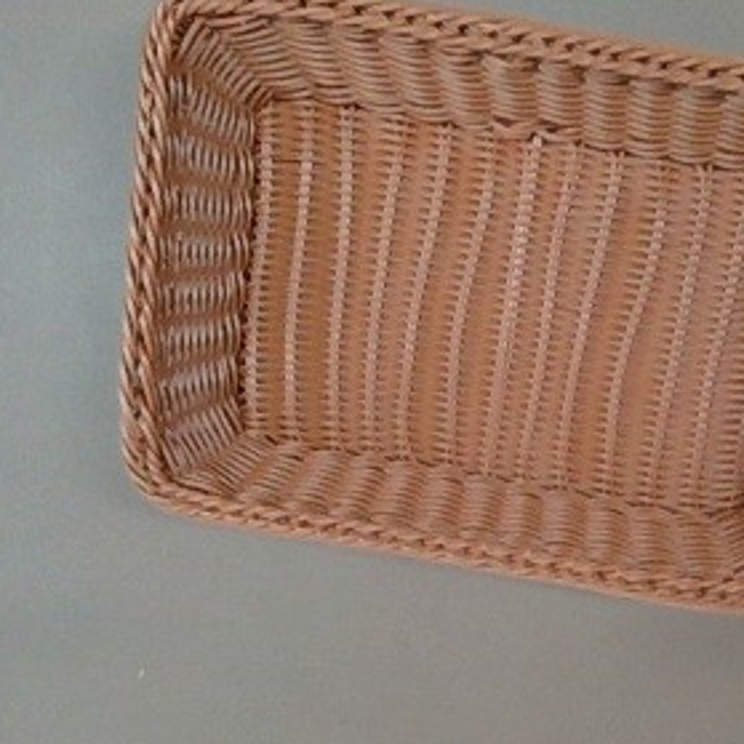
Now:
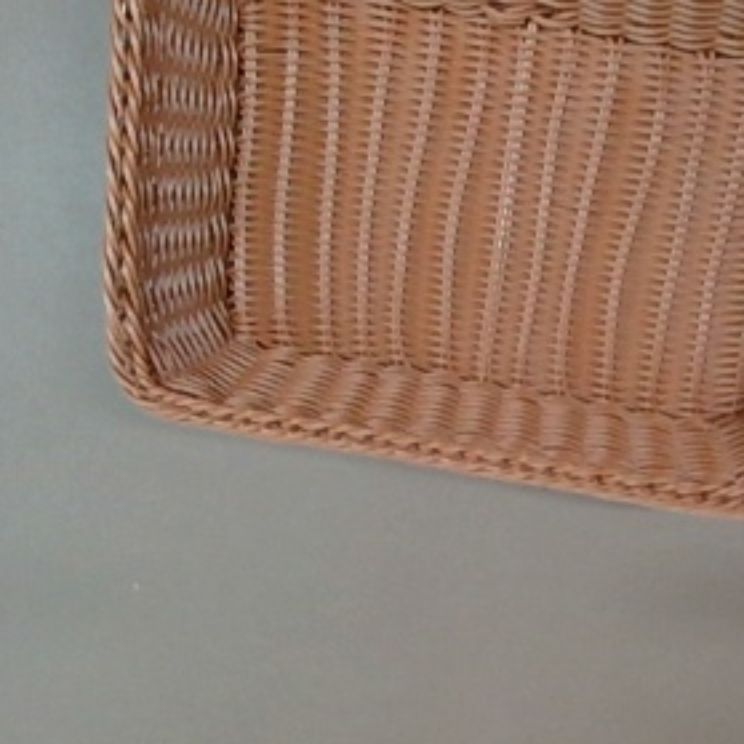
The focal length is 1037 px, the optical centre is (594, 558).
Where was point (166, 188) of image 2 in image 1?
[183, 292]
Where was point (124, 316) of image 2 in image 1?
[138, 414]
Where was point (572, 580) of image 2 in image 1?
[572, 669]
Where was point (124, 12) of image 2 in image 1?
[147, 129]
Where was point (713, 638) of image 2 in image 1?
[712, 728]
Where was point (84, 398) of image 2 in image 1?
[95, 490]
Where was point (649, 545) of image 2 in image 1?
[649, 636]
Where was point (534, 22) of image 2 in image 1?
[539, 137]
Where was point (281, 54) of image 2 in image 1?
[296, 165]
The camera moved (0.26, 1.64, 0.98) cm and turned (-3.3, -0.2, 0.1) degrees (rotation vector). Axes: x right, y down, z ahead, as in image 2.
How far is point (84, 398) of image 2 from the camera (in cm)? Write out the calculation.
Match in image 1: (95, 490)
Lens distortion: small
Corrected for the turn = (95, 490) rotated by (3.3, 0.2, -0.1) degrees = (97, 431)
Disparity in y = 431 - 398 = 33 px
Pixels from centre = 431 - 558 = -127 px
Depth = (focal length * move down - pixels from centre * move ahead) / disparity = (1037 * 1.64 - (-127) * 0.98) / 33 = (1700.68 - (-124.46)) / 33 = 1825.14 / 33 = 55.3 cm
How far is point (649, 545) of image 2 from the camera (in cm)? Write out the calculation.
Match in image 1: (649, 636)
Lens distortion: small
Corrected for the turn = (649, 636) rotated by (3.3, 0.2, -0.1) degrees = (653, 576)
Disparity in y = 576 - 545 = 31 px
Pixels from centre = 576 - 558 = 18 px
Depth = (focal length * move down - pixels from centre * move ahead) / disparity = (1037 * 1.64 - 18 * 0.98) / 31 = (1700.68 - 17.64) / 31 = 1683.04 / 31 = 54.3 cm
